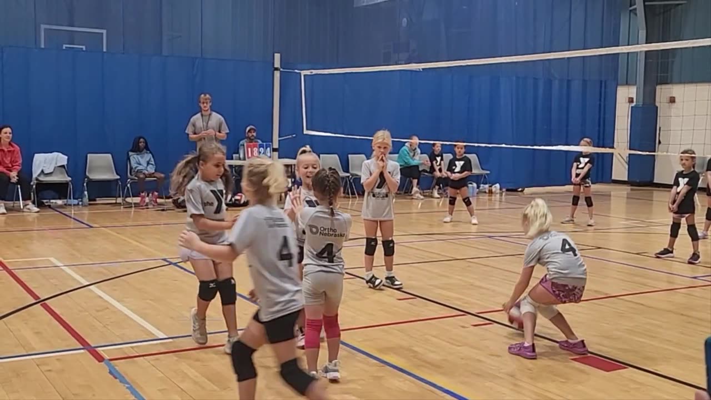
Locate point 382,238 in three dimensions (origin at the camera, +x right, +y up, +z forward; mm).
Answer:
(248, -348, 7246)

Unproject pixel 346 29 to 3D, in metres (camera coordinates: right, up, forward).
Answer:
(-0.21, 3.89, 18.30)

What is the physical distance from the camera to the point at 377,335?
564cm

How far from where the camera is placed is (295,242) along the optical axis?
3.59 metres

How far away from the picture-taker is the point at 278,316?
11.3 feet

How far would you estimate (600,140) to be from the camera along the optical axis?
67.6ft

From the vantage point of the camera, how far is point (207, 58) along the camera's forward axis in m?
15.1

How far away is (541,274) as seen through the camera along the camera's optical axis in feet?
27.2

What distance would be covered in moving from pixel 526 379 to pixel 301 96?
1199 centimetres

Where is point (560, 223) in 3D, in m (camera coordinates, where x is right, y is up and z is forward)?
(3.24, -0.36, 12.70)

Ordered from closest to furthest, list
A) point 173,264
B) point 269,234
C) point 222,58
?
point 269,234 < point 173,264 < point 222,58

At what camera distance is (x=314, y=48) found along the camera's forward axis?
18000 mm

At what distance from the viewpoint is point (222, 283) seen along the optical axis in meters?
5.00

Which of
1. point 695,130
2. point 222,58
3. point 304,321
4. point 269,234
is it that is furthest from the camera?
point 695,130

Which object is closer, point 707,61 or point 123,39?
point 123,39

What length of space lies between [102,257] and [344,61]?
34.8ft

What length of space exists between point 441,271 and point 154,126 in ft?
26.8

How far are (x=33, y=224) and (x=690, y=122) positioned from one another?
50.1 ft

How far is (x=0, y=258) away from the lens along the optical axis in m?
8.41

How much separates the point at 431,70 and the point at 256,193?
580 inches

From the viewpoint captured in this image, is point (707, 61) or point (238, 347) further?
point (707, 61)

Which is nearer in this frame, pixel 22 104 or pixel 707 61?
pixel 22 104

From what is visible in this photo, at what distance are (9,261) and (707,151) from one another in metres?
15.8
